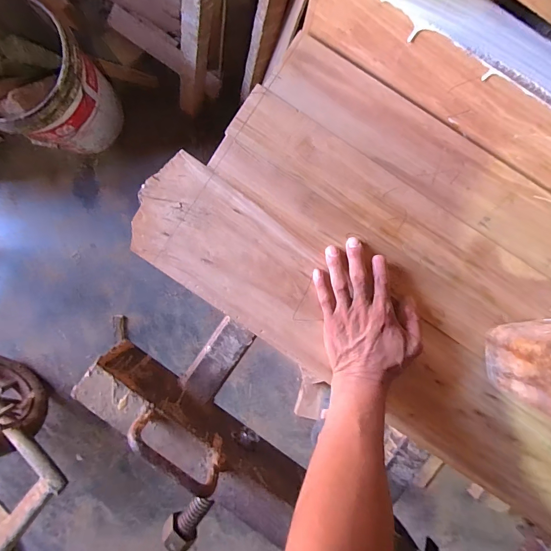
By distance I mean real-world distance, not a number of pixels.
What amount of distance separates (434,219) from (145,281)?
3.197 feet

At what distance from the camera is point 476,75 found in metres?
0.365

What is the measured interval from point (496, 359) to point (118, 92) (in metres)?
1.227

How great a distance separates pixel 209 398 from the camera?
1.756 feet

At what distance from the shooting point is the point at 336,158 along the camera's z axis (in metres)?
0.454

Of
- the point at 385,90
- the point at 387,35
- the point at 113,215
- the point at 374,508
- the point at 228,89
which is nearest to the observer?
the point at 374,508

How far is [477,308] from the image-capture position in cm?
48.4

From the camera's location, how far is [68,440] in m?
1.256

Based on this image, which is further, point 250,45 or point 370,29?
point 250,45

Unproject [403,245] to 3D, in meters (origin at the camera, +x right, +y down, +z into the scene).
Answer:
(0.166, -0.042, 0.469)

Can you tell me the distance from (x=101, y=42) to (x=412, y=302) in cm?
120.6

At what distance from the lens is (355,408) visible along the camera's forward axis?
0.394 meters

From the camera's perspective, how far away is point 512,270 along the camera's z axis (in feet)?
1.572

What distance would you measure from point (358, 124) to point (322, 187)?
3.70 inches

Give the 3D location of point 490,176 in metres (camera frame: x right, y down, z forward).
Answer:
(0.277, -0.131, 0.466)

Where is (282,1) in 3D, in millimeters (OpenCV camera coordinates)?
(14, -614, 735)

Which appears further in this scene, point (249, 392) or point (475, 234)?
point (249, 392)

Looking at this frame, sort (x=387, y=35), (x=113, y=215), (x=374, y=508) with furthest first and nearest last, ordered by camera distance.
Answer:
(x=113, y=215) > (x=387, y=35) > (x=374, y=508)

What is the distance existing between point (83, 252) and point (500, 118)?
1.235 meters

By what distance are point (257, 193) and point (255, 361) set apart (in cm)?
88.3

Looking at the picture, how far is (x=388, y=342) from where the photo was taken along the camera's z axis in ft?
1.421

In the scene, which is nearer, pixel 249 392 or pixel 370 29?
pixel 370 29

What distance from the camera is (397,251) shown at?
46.9cm
